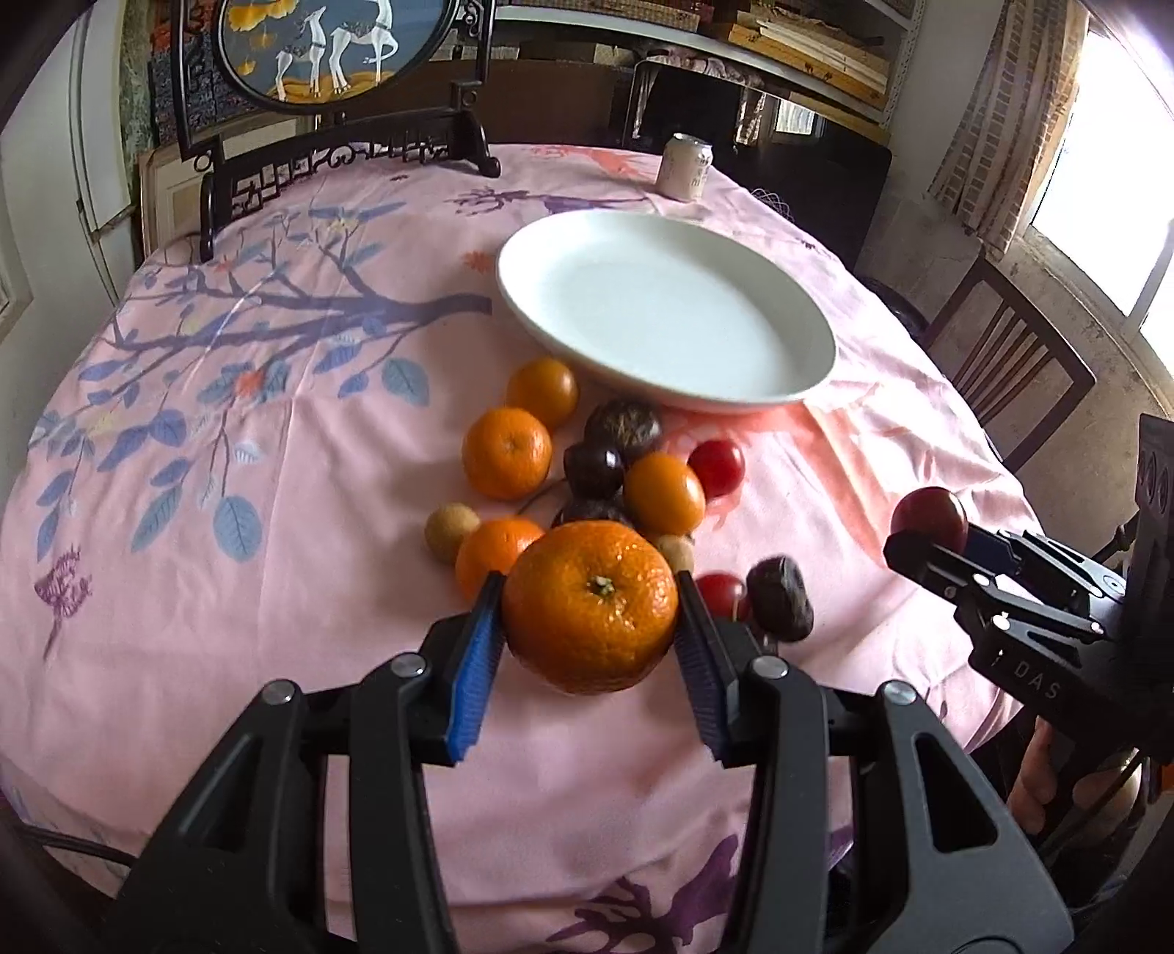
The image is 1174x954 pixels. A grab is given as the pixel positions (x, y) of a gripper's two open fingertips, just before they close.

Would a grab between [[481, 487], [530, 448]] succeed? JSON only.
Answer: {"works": false, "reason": "too_narrow"}

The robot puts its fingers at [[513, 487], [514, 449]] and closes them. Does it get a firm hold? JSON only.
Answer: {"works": false, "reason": "too_narrow"}

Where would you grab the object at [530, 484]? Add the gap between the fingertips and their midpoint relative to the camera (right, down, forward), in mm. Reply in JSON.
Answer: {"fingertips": [[453, 514], [553, 426]], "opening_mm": 69, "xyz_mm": [-37, 1, 207]}

